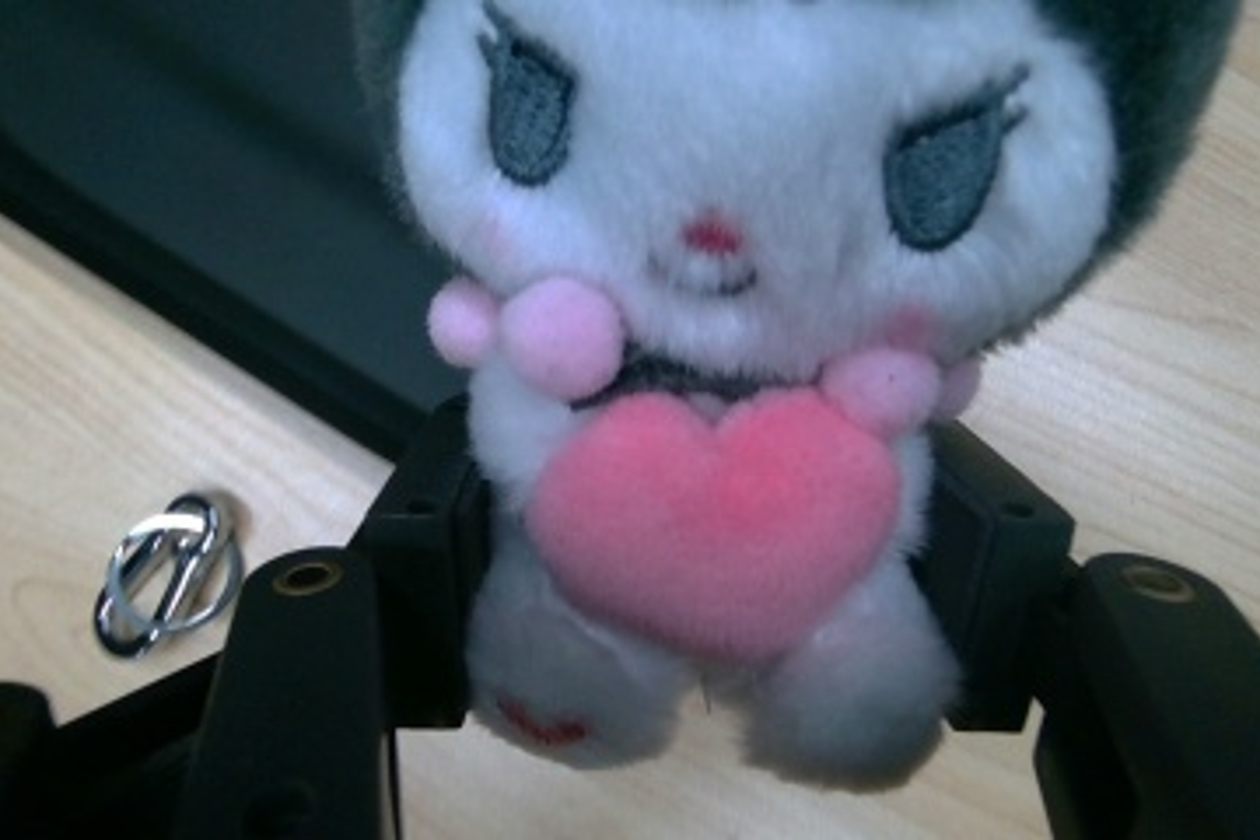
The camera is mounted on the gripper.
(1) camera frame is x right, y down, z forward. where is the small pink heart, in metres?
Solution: (0.008, 0.010, 0.070)
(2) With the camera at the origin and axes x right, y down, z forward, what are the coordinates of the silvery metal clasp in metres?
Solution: (-0.114, 0.031, 0.197)
